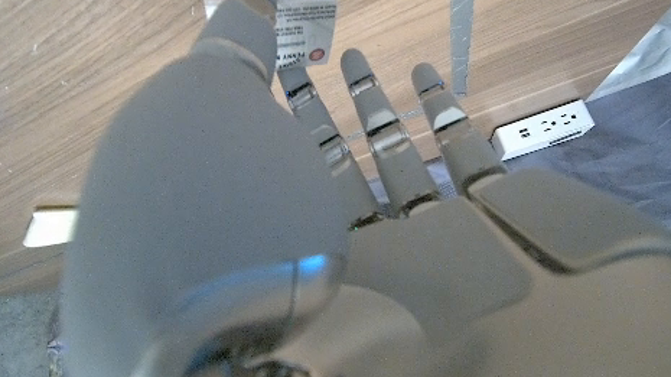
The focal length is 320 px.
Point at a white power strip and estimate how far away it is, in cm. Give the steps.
Position in the image: (563, 123)
Edge pixels: (536, 114), (547, 147)
Span in pixels = sqrt((547 - 536)^2 + (147 - 114)^2) = 35 px
Physical span ≈ 5.7 cm
Depth = focal length * physical span / span in pixels = 320 * 5.7 / 35 = 52.1 cm
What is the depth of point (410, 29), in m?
0.267
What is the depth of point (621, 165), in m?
0.538
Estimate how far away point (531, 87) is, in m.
0.443
